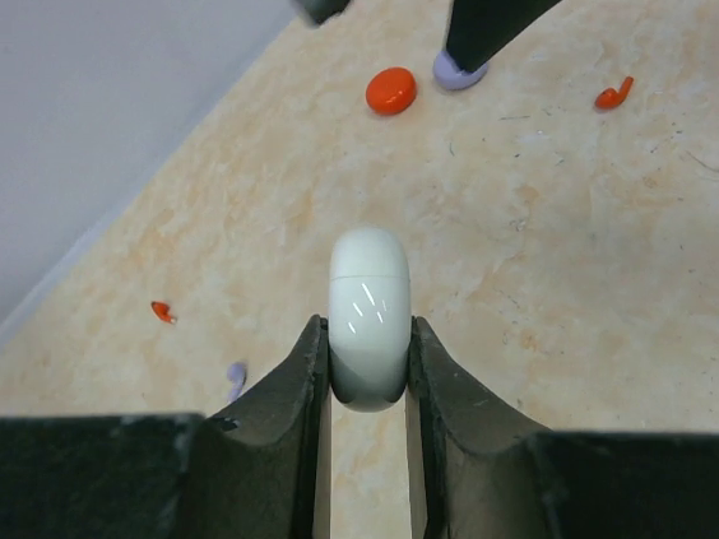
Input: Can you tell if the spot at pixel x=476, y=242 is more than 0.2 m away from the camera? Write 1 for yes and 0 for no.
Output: 1
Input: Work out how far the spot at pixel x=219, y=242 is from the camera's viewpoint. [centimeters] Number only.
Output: 50.5
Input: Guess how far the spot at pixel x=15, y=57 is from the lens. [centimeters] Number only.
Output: 49.7
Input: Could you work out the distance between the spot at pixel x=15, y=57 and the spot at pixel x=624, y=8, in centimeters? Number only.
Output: 56.8
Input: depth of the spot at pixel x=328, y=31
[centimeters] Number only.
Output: 58.1
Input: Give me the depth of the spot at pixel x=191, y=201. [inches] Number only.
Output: 22.0
